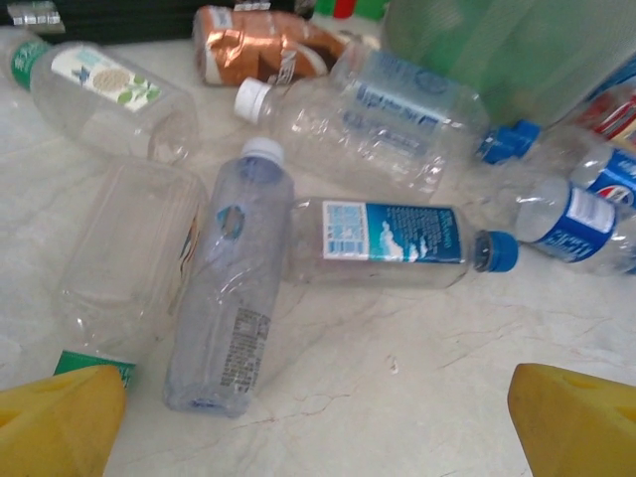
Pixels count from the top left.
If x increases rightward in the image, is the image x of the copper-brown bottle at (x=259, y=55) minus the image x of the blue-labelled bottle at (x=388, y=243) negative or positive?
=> negative
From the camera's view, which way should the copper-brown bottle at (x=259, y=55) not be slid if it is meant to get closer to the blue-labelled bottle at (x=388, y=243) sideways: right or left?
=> left
